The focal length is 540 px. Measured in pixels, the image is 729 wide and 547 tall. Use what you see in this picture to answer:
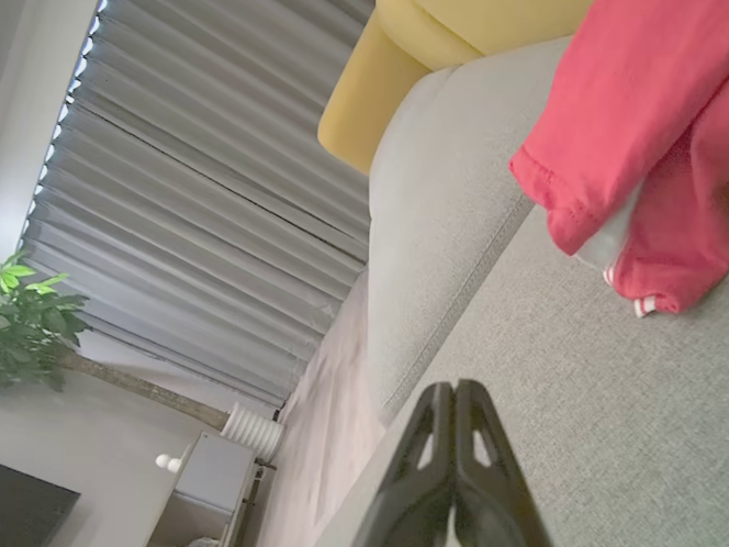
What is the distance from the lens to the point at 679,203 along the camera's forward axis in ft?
0.626

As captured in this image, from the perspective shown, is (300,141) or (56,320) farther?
(300,141)

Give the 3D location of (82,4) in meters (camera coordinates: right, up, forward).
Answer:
(-1.522, 1.453, 3.413)

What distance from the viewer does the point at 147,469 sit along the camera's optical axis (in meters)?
3.128

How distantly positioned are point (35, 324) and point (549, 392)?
3531 millimetres

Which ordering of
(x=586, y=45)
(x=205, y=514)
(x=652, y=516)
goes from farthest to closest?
(x=205, y=514)
(x=586, y=45)
(x=652, y=516)

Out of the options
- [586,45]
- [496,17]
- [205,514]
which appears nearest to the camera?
[586,45]

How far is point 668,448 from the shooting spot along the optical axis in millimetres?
161

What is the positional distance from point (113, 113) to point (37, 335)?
54.64 inches

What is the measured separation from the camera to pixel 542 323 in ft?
0.905

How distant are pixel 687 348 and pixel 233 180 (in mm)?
3717

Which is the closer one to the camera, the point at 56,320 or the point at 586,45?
the point at 586,45

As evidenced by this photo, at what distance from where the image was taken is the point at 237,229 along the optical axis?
3822 millimetres

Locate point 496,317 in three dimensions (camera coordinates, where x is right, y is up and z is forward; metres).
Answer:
(0.085, -0.028, 0.342)

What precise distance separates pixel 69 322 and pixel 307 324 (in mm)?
1440

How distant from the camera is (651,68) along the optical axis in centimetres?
20.0

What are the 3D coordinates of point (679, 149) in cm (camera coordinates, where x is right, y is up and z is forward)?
(11.2, 4.5, 18.7)

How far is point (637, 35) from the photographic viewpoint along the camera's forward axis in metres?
0.213

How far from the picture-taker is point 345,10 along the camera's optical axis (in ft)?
11.144

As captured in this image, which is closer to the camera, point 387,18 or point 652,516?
point 652,516

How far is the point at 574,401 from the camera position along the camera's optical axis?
21.6 centimetres

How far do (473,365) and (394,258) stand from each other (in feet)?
1.786

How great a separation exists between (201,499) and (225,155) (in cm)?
208.6
